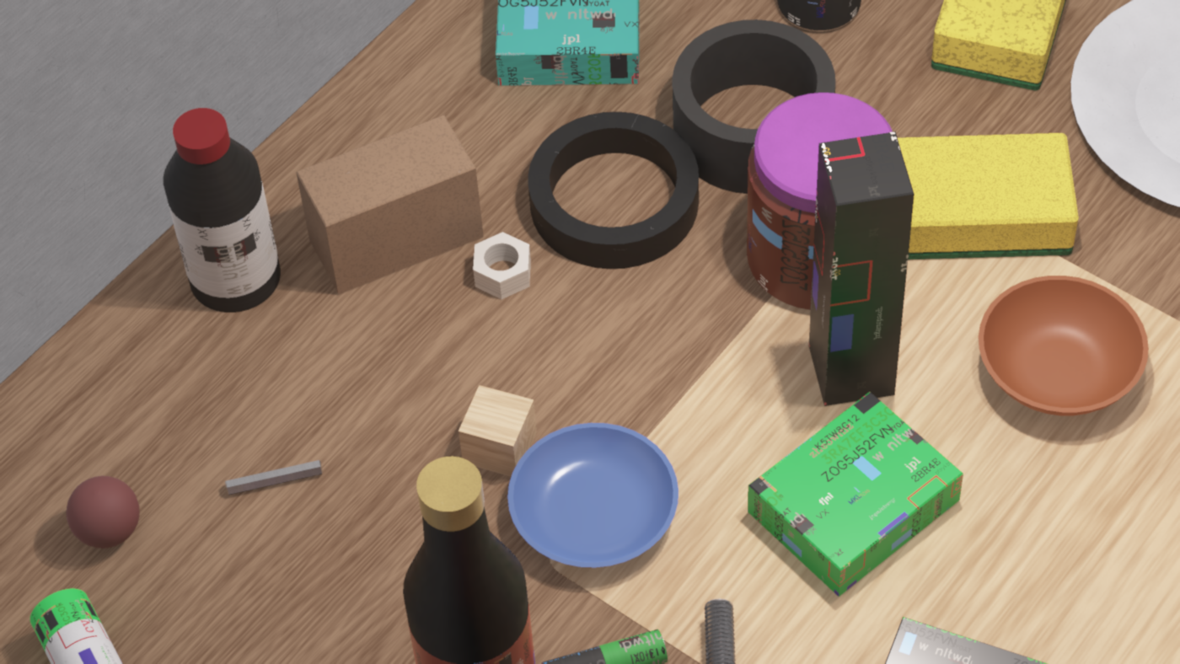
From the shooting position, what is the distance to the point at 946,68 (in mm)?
1664

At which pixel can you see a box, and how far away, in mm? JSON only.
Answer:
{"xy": [854, 493], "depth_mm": 1455}

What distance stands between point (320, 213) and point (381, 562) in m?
0.207

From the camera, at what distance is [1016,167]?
157.6 cm

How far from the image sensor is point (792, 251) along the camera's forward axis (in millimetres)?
1518

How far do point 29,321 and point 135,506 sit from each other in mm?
1306

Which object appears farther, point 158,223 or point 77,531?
point 158,223

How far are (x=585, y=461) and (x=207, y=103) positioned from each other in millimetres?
1487

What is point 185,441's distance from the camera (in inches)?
60.12

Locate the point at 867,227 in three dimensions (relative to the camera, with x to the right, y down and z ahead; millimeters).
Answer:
(144, -54, 1395)

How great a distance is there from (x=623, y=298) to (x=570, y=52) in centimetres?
17.2

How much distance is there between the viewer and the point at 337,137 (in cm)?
165.5

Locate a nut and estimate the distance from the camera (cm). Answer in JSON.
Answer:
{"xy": [497, 253], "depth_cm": 158.8}

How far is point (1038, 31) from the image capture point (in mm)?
1637

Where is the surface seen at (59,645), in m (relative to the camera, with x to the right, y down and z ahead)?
(-0.280, 0.165, 1.418)

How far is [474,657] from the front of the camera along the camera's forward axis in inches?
51.22

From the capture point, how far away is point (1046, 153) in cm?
158.2

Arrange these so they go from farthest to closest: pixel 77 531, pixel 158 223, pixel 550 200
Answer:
1. pixel 158 223
2. pixel 550 200
3. pixel 77 531
